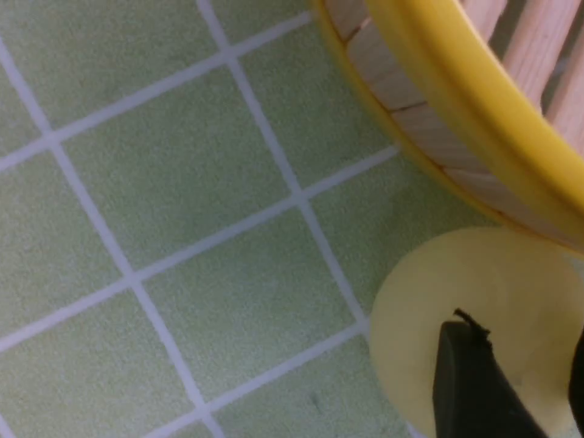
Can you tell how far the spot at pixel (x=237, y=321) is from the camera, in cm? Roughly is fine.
15
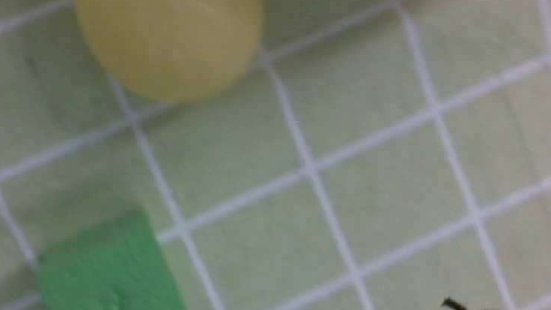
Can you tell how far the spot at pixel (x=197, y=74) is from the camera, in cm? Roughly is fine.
19
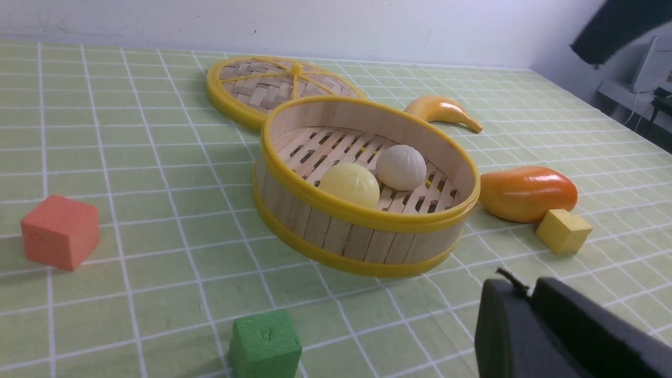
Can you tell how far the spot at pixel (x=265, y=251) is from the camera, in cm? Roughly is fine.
41
